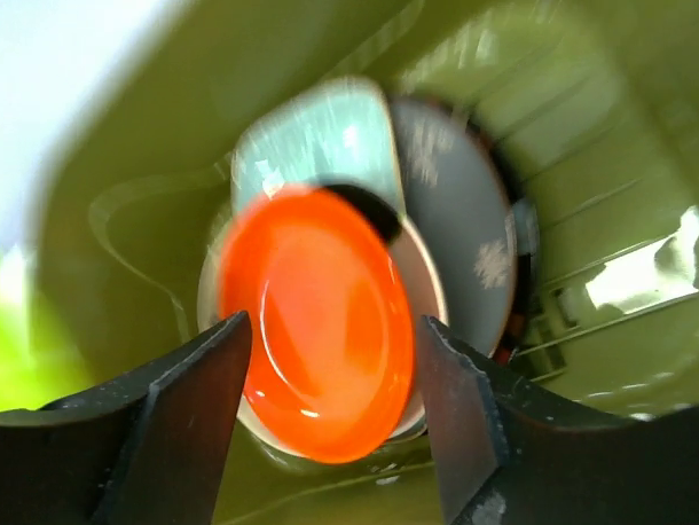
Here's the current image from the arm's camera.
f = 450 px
(1) Along the viewing direction, how far away is the spot at (97, 40) (cm)? A rough figure will do. Answer in JSON.
Solution: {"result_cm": 50}
(2) Point to the orange-red plate. Answer in JSON.
Solution: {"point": [317, 335]}
